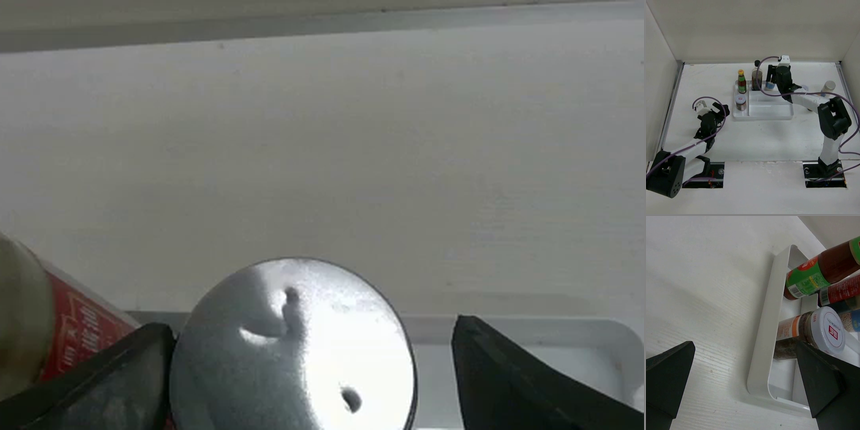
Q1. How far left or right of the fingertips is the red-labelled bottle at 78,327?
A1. left: 6.4 centimetres

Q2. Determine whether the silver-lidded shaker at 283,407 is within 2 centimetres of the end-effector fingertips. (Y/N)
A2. N

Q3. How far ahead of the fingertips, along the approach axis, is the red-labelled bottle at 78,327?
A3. 1.2 centimetres

